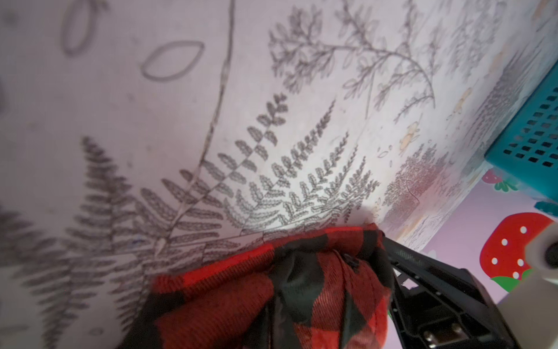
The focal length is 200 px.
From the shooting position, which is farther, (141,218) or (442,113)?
(442,113)

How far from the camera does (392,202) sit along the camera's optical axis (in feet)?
0.56

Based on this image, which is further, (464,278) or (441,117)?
(464,278)

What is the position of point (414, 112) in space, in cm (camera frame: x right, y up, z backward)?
(7.4, 3.2, -11.1)

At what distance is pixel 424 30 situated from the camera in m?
0.08

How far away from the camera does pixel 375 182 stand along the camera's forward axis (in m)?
0.13

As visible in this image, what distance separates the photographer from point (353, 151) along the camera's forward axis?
3.70 inches

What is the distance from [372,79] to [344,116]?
0.054 ft

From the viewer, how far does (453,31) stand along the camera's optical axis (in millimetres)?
94

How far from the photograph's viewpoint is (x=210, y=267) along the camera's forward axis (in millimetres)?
72

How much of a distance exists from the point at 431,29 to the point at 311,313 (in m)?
0.12

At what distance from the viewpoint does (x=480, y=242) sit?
1.704 ft

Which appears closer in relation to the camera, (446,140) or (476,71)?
(476,71)

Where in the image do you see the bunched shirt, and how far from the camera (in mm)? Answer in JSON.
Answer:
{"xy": [316, 288], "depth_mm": 92}

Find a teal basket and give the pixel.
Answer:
[532,129]

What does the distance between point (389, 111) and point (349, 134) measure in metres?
0.03

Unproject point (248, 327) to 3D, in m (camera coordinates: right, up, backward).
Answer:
(-0.011, -0.050, -0.067)

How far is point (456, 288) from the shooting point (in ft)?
0.53

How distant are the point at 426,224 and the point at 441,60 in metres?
0.34
